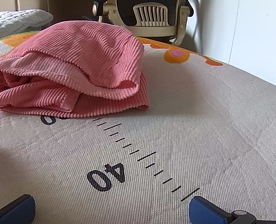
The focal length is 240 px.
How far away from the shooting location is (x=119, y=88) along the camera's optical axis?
0.796ft

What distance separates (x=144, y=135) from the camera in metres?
0.210

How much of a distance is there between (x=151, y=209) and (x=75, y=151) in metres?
0.079

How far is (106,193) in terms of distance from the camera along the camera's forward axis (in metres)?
0.151

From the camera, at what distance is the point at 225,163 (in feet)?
0.604

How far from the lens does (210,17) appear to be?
1.110 meters

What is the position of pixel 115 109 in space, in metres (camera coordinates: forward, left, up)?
(0.232, 0.022, 0.002)

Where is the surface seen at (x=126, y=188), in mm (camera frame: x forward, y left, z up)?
(155, 7, -52)

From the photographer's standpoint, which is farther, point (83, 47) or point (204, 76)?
point (204, 76)

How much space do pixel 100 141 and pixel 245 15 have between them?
846 mm

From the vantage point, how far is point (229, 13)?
91.4cm

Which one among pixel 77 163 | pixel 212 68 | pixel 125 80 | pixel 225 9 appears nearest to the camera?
pixel 77 163

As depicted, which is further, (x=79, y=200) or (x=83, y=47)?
(x=83, y=47)

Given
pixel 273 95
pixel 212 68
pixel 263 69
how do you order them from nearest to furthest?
1. pixel 273 95
2. pixel 212 68
3. pixel 263 69

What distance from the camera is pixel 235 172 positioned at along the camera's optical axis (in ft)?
0.578

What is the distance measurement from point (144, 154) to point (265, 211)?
0.106 meters

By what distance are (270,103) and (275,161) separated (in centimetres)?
10.7

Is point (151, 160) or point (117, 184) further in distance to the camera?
point (151, 160)

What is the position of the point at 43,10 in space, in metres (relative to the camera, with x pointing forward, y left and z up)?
(1.337, 0.581, 0.672)

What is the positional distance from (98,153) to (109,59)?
0.127 metres

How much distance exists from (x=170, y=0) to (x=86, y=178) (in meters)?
1.176

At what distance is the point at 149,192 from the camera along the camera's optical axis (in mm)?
155

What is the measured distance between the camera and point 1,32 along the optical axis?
0.764m
